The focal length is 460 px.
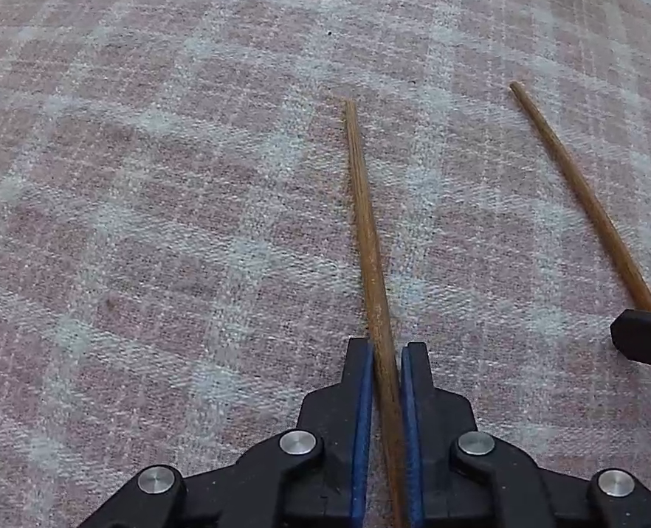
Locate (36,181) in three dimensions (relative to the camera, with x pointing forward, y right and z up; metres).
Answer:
(0.140, -0.107, 0.028)

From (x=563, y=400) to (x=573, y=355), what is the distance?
1.6 cm

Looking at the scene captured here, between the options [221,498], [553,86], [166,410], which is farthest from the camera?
[553,86]

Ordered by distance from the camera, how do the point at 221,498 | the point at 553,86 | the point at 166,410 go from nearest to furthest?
the point at 221,498
the point at 166,410
the point at 553,86

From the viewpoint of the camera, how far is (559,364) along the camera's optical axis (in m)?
0.130

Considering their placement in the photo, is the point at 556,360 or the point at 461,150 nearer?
the point at 556,360

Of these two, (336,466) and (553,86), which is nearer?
(336,466)

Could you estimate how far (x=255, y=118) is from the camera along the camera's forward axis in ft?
0.502

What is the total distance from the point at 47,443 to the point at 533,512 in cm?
13.2

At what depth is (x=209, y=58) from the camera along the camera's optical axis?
6.36 inches

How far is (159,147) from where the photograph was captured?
148 mm

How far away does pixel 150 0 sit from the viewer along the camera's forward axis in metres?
0.172

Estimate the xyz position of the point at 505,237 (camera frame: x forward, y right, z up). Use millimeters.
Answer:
(144, 60, 9)

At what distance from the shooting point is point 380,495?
11.6 cm

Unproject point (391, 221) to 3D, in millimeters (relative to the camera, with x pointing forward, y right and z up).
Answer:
(144, 21, 14)

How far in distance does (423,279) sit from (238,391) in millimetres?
65

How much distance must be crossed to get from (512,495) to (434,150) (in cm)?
12.0

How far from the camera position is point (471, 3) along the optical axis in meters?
0.183

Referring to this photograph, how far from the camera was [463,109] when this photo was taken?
0.160 meters

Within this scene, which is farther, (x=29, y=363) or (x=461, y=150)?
(x=461, y=150)

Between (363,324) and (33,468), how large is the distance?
11.6cm

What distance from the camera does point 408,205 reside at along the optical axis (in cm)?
14.5

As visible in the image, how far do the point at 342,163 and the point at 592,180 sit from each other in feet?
0.325
